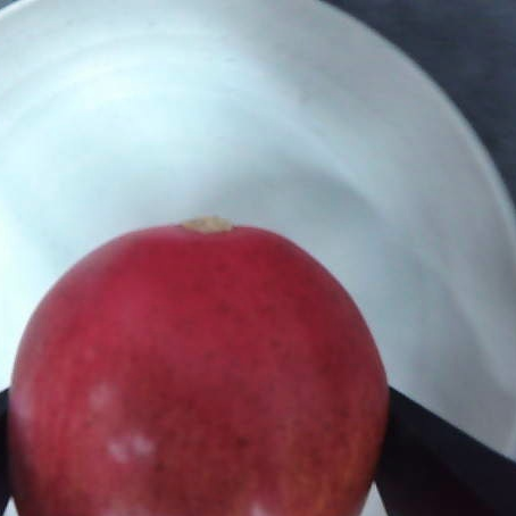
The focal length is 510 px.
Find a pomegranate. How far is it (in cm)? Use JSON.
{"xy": [197, 388], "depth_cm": 8.1}
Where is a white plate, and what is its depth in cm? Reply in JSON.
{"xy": [50, 149], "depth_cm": 16.9}
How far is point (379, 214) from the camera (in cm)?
15.5
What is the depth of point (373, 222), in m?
0.155
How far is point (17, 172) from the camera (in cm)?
17.0
